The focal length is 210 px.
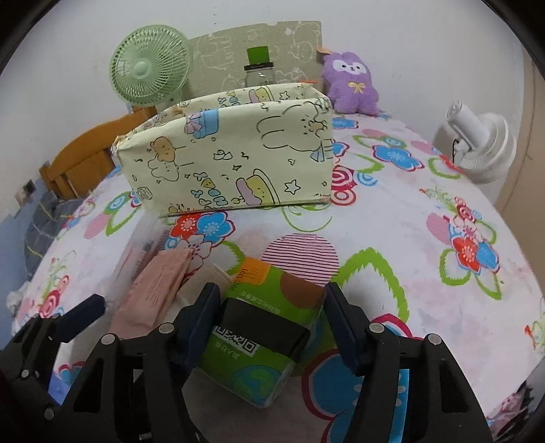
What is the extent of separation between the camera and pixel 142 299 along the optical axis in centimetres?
11.2

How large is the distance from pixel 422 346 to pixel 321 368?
5.7cm

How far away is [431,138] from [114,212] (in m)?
0.942

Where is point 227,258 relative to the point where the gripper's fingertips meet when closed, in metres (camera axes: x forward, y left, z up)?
(0.029, 0.035, 0.017)

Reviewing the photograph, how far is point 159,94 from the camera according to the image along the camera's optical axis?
352 mm

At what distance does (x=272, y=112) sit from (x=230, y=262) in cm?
11.3

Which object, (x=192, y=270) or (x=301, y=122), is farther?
(x=192, y=270)

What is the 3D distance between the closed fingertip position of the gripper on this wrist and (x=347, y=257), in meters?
0.060

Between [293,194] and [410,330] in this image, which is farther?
[293,194]

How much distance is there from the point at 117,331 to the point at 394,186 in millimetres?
279

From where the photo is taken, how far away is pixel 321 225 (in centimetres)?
17.0

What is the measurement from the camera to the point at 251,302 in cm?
10.1

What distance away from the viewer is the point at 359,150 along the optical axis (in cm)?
26.5

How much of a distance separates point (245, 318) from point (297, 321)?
25 millimetres

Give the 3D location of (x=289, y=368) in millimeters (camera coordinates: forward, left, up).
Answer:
(87, -9, -66)

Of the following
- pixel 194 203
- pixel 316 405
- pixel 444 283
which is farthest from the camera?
pixel 194 203

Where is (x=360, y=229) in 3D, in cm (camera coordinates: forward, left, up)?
(16.2, -7.4, 0.3)

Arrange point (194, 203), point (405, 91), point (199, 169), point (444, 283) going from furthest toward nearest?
point (405, 91), point (194, 203), point (199, 169), point (444, 283)

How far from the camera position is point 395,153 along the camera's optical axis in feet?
0.842

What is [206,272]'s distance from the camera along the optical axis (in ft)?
0.442

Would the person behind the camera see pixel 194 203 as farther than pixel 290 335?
Yes

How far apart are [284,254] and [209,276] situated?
0.187ft

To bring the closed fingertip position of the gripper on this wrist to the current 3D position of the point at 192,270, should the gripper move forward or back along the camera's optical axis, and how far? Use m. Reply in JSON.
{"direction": "forward", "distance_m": 0.024}

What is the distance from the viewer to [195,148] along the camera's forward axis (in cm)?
14.6

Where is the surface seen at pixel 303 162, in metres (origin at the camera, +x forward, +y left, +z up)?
(0.157, -0.026, 0.056)

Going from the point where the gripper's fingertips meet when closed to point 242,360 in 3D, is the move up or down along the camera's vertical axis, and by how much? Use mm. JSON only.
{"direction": "down", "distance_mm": 22}

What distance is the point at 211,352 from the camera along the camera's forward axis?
87mm
